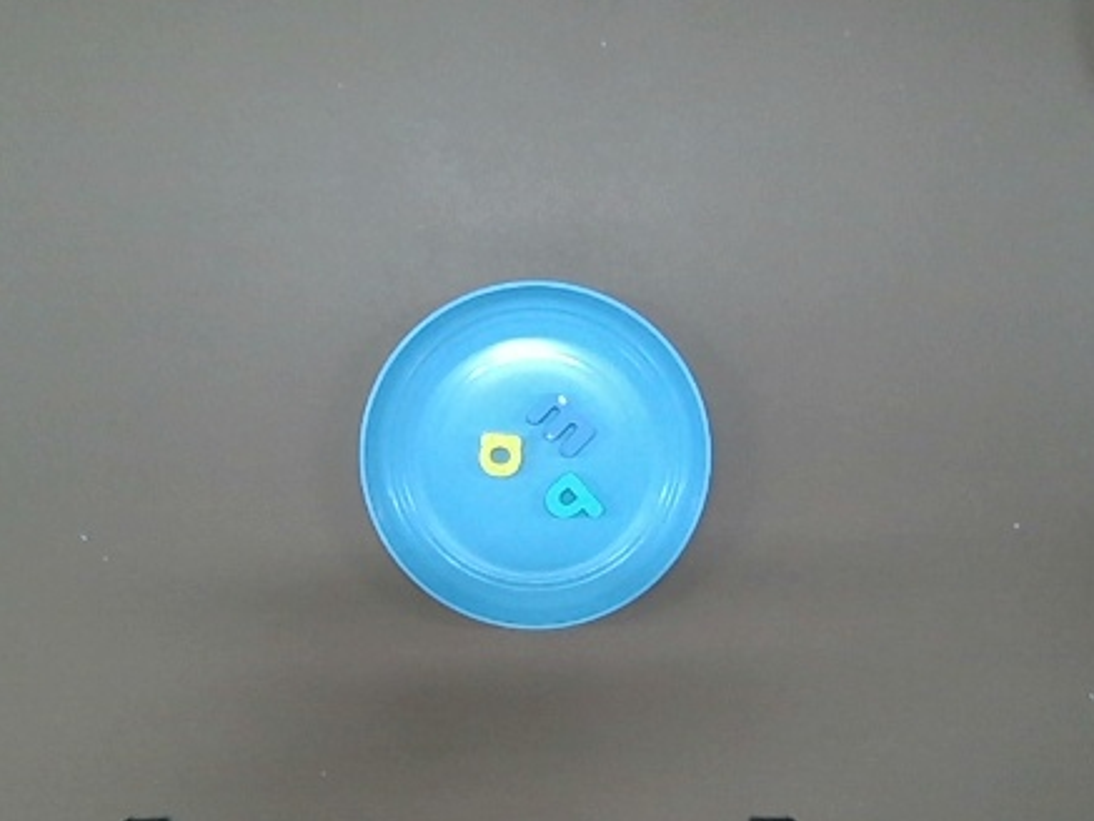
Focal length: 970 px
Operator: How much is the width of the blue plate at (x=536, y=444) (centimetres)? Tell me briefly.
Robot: It measures about 19.6 cm.
